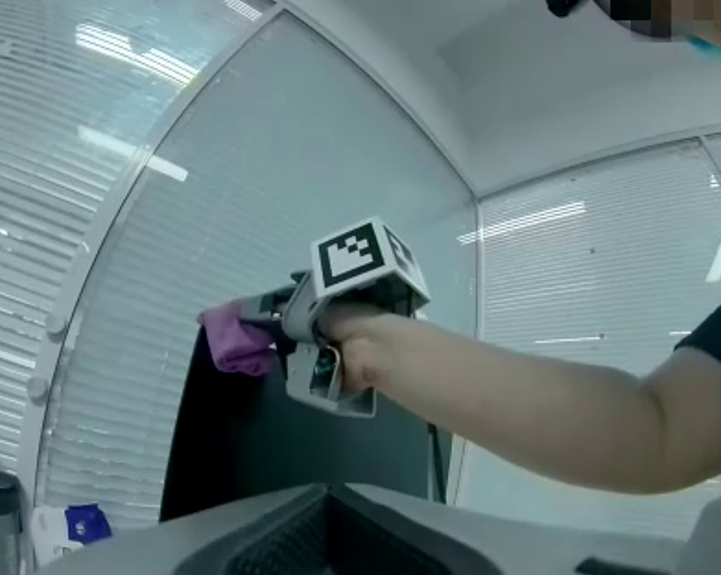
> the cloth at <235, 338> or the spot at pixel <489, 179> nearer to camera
Looks like the cloth at <235, 338>.
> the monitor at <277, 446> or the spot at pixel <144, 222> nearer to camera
Looks like the monitor at <277, 446>.
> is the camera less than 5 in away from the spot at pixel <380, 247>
No
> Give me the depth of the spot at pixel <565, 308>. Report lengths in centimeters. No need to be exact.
It's 98 cm away.
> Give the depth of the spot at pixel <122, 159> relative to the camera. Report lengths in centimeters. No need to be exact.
Close to 38 cm.
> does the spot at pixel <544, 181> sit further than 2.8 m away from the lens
No
